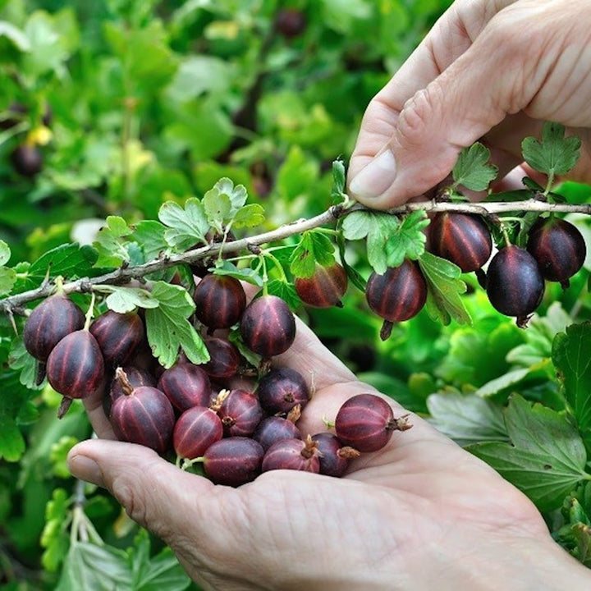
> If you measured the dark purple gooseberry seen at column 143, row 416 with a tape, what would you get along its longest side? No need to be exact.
approx. 1 inch
